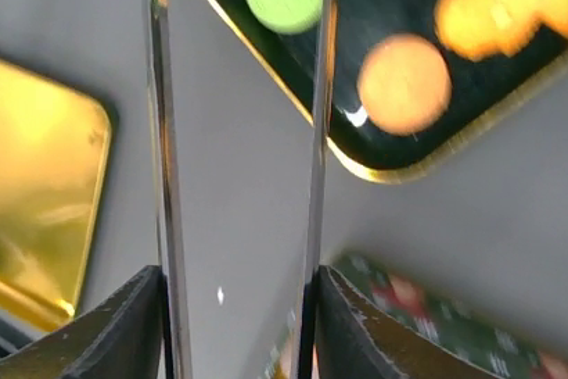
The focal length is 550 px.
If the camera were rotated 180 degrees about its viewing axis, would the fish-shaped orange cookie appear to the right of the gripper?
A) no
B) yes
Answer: A) no
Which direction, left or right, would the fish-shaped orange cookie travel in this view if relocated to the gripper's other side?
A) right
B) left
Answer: B) left
